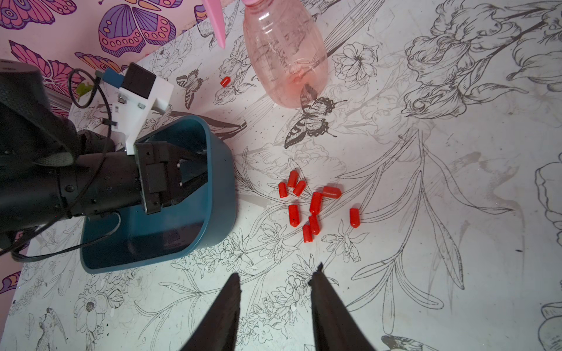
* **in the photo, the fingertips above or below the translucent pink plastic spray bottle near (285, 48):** below
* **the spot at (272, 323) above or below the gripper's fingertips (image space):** below
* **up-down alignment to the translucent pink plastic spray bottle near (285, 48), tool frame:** up by 10.3 centimetres
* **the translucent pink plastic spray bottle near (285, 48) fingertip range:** 19.2 centimetres
